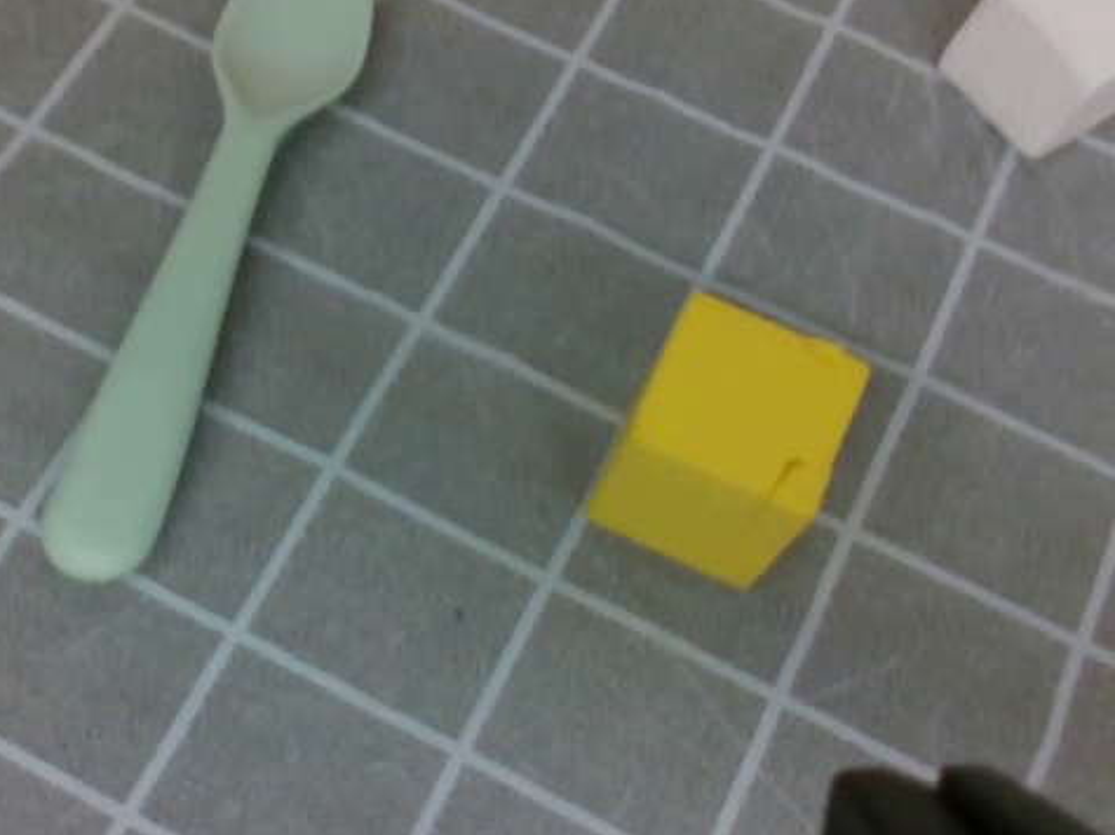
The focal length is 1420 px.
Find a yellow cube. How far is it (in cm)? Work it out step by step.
Pixel: (717, 479)
Edges: (680, 559), (785, 328)
Size in pixels = sqrt((785 - 680)^2 + (559 - 328)^2) = 254 px
True size ≈ 4.8 cm
Depth = focal length * true size / size in pixels = 1420 * 4.8 / 254 = 26.8 cm
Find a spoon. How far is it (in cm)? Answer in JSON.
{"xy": [294, 29], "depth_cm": 31.6}
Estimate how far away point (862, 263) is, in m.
0.313
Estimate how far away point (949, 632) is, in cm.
28.1
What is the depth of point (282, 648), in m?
0.270
